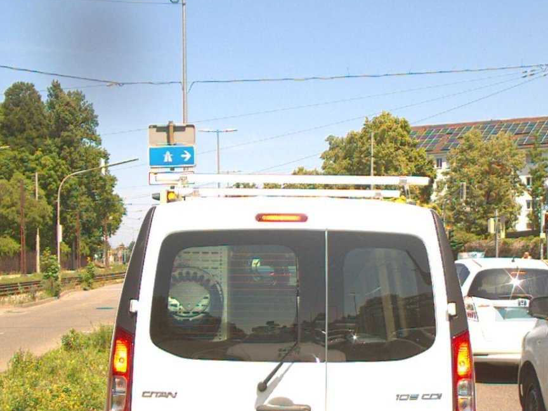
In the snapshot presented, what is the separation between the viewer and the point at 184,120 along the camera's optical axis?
1132 inches

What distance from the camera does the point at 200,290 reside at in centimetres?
480

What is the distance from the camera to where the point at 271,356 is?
434 cm

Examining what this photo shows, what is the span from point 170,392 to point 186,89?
2482 centimetres

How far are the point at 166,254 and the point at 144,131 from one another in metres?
22.3

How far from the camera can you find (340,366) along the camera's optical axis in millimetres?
4374

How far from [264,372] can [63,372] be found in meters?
7.66

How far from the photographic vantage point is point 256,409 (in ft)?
14.1

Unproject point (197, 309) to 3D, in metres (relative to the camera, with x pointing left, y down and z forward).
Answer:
(0.36, 0.47, 4.83)

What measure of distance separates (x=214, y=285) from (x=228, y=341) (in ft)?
0.83

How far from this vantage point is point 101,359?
1266 cm

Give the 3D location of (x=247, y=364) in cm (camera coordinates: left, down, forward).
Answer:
(12, 65, 438)

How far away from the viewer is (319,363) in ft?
14.2

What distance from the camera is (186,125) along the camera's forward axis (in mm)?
28684

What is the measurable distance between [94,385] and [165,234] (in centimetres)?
591

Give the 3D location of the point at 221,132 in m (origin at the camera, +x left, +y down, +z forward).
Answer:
(3.07, -4.08, 60.70)

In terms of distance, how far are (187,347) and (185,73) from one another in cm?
2480

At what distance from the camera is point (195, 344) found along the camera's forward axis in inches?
175
